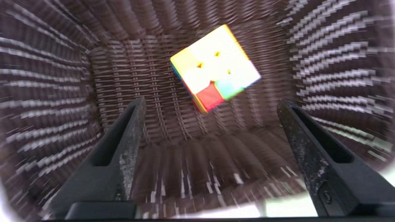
Work out how far the spot at [149, 18] is from the camera's viewpoint. [mm]
217 mm

The multicoloured cube seen at [215, 68] is how far from the spot at [149, 18] (mm)?
100 mm

Okay, the spot at [101, 204] versus the spot at [386, 119]: which one's closer to the camera?
The spot at [101, 204]

Let me check the distance from the spot at [386, 119] to the spot at [331, 160]. [mm]
125 mm

